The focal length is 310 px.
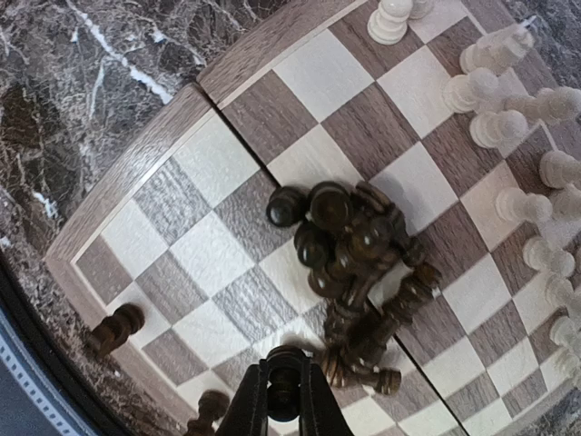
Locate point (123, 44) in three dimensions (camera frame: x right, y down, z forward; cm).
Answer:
(-9.6, -10.4, 15.0)

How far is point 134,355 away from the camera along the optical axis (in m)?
0.156

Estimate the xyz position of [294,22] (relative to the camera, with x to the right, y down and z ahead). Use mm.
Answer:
(5, -84, 115)

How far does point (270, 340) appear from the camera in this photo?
0.141m

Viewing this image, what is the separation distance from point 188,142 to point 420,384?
0.540ft

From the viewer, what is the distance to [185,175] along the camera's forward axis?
0.132 metres

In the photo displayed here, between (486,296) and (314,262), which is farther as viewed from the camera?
(486,296)

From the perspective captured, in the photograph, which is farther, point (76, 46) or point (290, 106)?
point (76, 46)

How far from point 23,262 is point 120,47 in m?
0.181

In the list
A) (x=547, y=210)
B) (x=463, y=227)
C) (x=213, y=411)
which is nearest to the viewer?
(x=547, y=210)

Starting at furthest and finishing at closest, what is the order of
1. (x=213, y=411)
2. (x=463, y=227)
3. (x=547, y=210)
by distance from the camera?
(x=213, y=411), (x=463, y=227), (x=547, y=210)

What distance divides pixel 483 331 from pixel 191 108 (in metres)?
0.175

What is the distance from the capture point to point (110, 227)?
0.466 ft

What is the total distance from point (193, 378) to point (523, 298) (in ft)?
0.591

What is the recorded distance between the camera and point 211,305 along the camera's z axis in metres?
0.142

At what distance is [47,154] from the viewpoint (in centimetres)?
16.9

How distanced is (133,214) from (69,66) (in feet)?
0.403

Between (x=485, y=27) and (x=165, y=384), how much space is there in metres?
0.251

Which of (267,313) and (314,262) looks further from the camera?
(267,313)

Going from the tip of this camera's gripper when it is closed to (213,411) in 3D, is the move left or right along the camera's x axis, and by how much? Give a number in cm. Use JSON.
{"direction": "left", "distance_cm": 3.7}

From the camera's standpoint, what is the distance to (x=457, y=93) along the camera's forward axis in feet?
0.339

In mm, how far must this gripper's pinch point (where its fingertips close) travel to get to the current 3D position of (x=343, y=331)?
39

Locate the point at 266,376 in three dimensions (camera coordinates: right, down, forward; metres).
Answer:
(-0.004, 0.044, 0.080)

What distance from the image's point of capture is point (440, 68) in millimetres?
110

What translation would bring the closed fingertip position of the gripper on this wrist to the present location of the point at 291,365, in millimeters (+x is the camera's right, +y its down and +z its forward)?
(3, -7, -5)

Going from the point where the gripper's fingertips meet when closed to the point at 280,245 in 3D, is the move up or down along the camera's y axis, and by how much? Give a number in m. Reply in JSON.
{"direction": "up", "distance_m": 0.041}

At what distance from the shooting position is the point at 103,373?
195 mm
